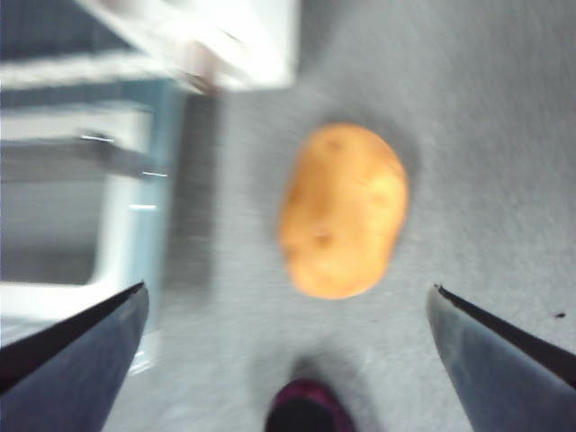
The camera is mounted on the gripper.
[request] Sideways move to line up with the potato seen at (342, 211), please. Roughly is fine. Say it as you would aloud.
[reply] Two centimetres to the right.
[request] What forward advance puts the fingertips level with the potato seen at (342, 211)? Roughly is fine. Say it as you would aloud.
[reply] Seven centimetres.
